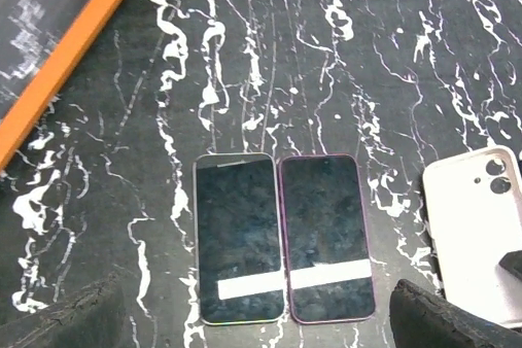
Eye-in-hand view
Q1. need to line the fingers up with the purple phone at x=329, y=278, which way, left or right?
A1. Right

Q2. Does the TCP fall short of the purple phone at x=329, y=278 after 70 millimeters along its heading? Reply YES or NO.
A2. YES

